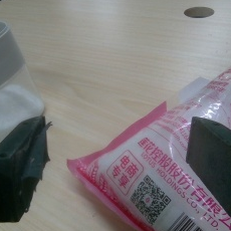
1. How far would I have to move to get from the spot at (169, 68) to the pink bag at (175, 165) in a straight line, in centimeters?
It's about 18.8 cm.
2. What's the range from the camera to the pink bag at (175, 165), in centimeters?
13.0 cm from the camera.
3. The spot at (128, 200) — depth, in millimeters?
The depth is 142 mm.
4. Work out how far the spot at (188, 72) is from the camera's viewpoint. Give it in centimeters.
Looks like 28.2 cm.
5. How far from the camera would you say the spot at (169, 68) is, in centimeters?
29.1 cm.
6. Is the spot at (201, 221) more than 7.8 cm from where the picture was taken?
yep
